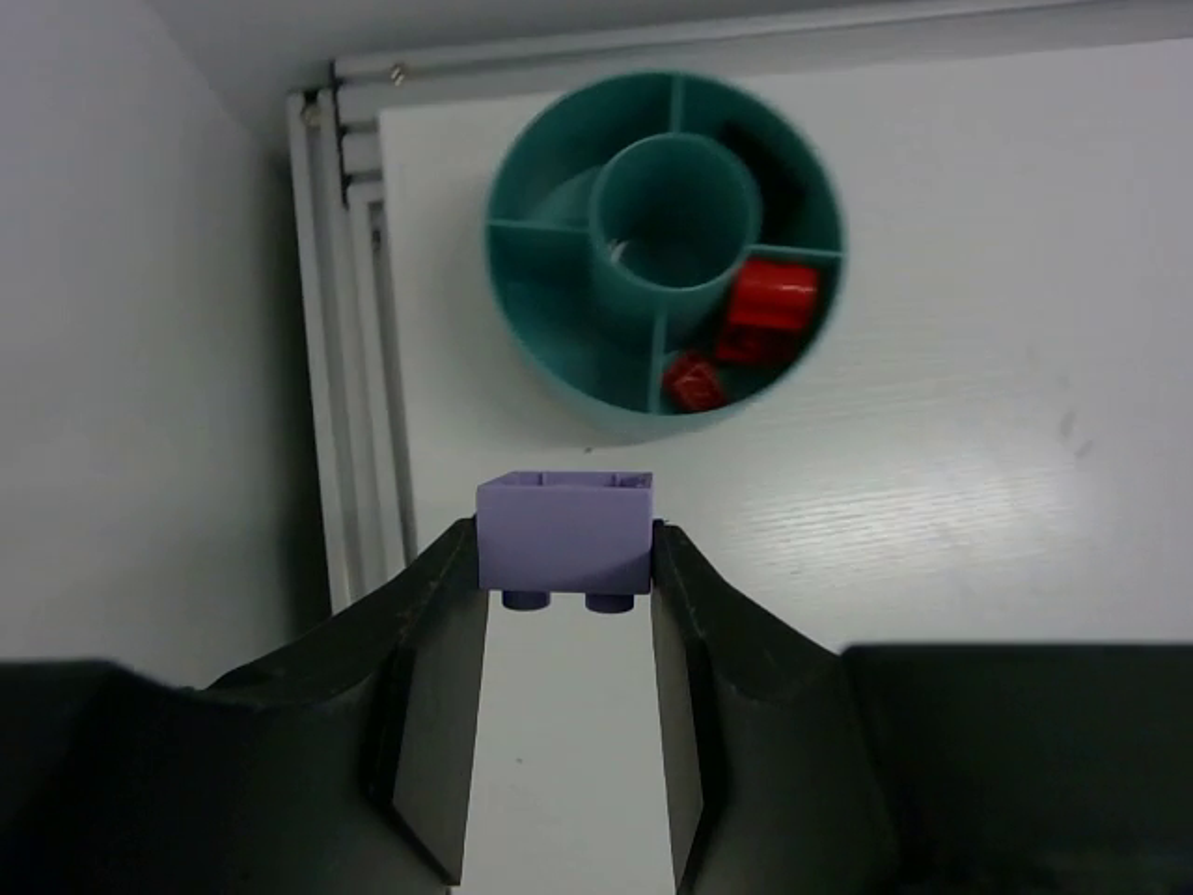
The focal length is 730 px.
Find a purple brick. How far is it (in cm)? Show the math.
Position in the image: (565, 532)
Edges: (478, 542), (651, 542)
Span in the image = 651 − 478 = 173 px
Physical span ≈ 3.2 cm
Depth = focal length × physical span / span in the image = 730 × 3.2 / 173 = 13.5 cm
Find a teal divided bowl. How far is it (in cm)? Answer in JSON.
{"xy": [560, 317], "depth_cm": 35.5}
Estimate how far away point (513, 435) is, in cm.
37.4
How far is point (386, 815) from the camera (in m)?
0.074
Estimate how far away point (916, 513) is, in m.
0.378
